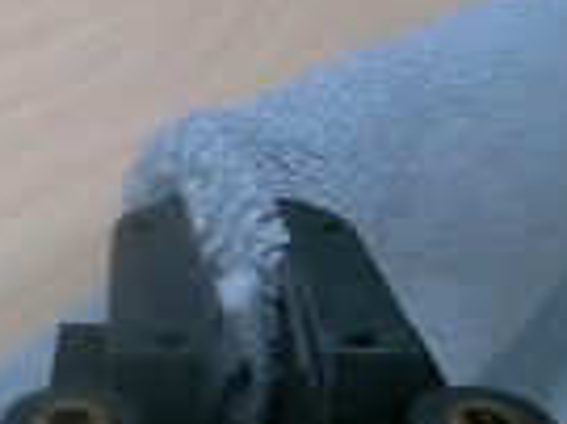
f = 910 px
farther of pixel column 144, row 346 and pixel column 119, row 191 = pixel column 119, row 191
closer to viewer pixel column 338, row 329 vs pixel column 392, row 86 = pixel column 338, row 329
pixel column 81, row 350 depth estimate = 4 in
